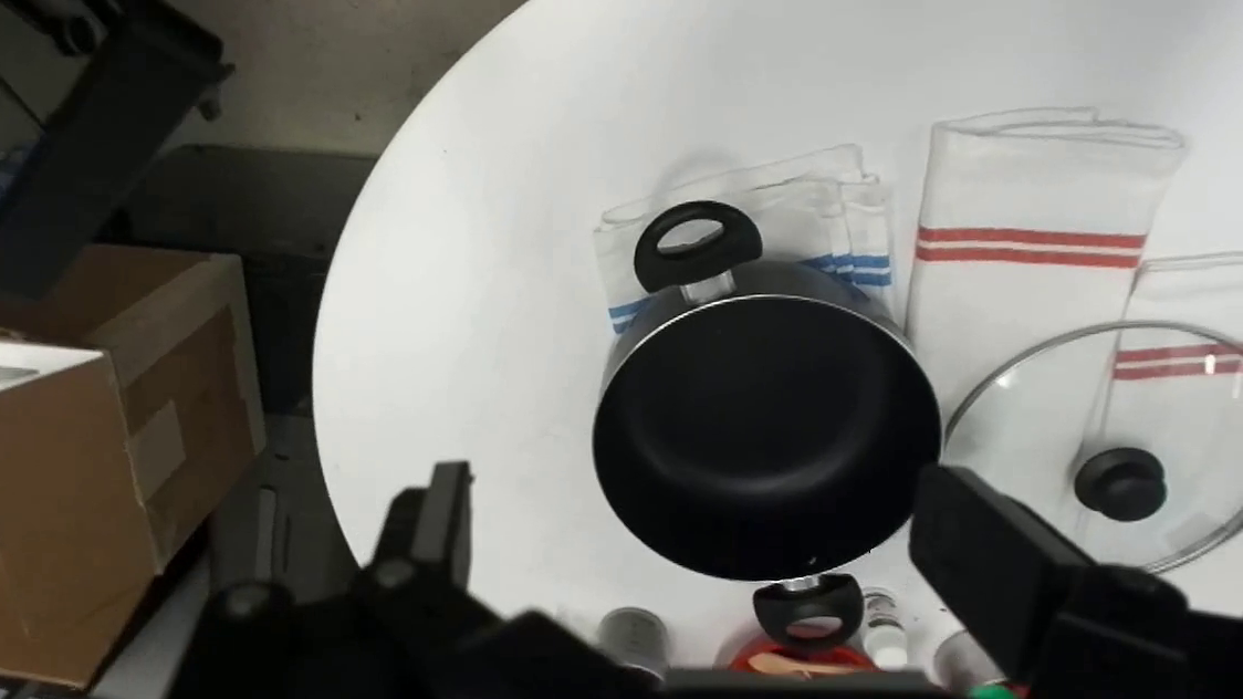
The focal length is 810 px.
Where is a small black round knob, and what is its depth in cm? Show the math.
Pixel: (1123, 490)
Opposite edges: (1120, 448), (1120, 521)
Size in pixels = 521 − 448 = 73 px
Real size ≈ 5.7 cm
Depth = focal length × real size / size in pixels = 810 × 5.7 / 73 = 63.2 cm
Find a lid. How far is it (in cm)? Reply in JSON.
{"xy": [1097, 427], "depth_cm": 65.2}
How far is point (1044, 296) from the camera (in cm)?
60.8
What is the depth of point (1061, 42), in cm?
53.3
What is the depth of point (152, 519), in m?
0.924
